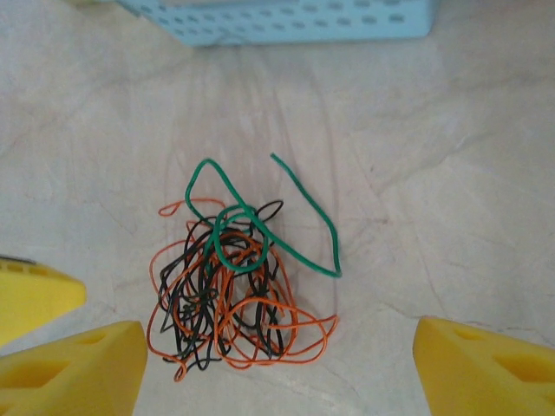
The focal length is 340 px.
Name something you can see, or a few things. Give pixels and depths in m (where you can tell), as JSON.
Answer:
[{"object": "pale marbled tabletop", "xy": [434, 173], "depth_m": 0.182}, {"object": "light blue perforated plastic basket", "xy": [286, 22], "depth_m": 0.205}, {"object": "loose green wire", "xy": [335, 251]}]

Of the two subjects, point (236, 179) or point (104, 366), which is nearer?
point (104, 366)

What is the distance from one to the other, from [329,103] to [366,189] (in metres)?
0.06

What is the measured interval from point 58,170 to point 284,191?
273 millimetres

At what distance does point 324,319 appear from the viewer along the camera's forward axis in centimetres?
18.3

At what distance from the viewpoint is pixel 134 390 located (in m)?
0.09

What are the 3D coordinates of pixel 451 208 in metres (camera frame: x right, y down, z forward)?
(0.092, 0.000, 0.175)

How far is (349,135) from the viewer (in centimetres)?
20.7

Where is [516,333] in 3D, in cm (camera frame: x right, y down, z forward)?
(11.2, 5.7, 15.6)

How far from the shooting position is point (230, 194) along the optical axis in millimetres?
246

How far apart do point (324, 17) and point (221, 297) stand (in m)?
0.17

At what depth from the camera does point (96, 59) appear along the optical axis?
0.35 metres

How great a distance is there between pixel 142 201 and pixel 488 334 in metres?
0.27

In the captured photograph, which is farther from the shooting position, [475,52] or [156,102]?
[156,102]

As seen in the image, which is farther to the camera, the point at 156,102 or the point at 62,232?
the point at 62,232

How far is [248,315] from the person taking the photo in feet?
0.74

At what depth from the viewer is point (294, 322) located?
0.652 feet

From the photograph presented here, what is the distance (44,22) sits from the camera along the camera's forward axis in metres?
0.42
